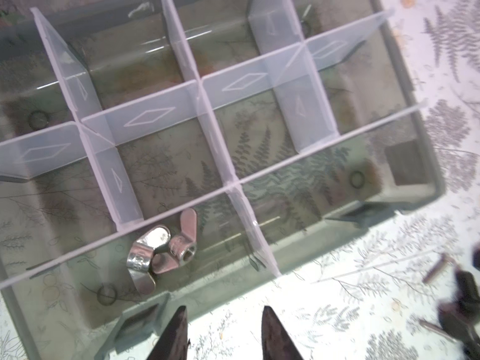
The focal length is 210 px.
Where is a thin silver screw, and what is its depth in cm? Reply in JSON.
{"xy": [446, 260], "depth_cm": 20.3}
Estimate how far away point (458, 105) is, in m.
0.21
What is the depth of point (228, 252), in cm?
17.8
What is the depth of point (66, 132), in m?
0.12
